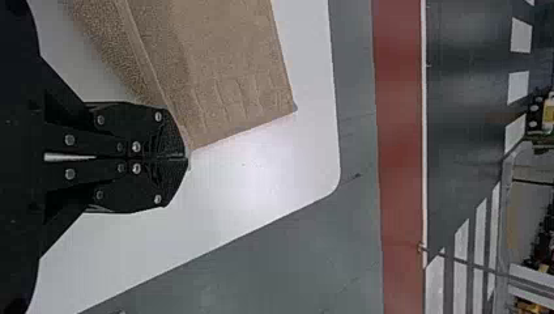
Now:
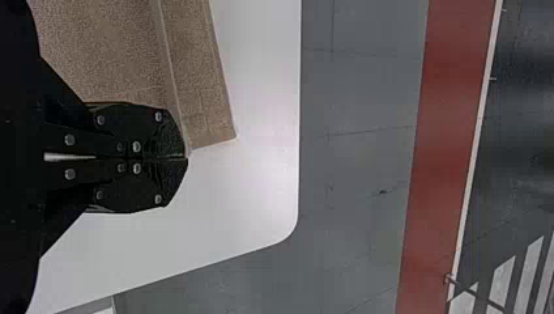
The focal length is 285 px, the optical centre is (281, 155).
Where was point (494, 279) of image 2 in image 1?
[456, 242]
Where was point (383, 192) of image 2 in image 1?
[358, 176]
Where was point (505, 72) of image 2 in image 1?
[436, 59]
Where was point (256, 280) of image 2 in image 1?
[259, 276]
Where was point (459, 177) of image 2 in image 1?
[415, 154]
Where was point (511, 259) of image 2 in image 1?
[465, 223]
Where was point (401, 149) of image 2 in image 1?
[367, 135]
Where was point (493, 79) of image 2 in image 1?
[429, 66]
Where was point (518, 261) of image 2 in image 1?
[471, 223]
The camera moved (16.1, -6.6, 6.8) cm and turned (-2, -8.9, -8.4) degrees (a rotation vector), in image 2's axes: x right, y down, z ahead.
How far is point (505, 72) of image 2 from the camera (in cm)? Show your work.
Same point in image 1: (436, 59)
Lens distortion: small
Corrected for the turn = (436, 59) rotated by (2, 8.9, 8.4) degrees = (517, 67)
Parallax in x = 517 - 505 = 12 px
Pixels from centre = 517 - 281 = 236 px
Depth = (focal length × move right - pixels from centre × move ahead) / parallax = (285 × 16.1 - 236 × 6.8) / 12 = (4588.5 - 1604.8) / 12 = 2983.7 / 12 = 248.6 cm
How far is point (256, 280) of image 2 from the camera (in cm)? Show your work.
Same point in image 1: (259, 276)
Lens distortion: small
Corrected for the turn = (259, 276) rotated by (2, 8.9, 8.4) degrees = (287, 263)
Parallax in x = 287 - 256 = 31 px
Pixels from centre = 287 - 281 = 6 px
Depth = (focal length × move right - pixels from centre × move ahead) / parallax = (285 × 16.1 - 6 × 6.8) / 31 = (4588.5 - 40.8) / 31 = 4547.7 / 31 = 146.7 cm
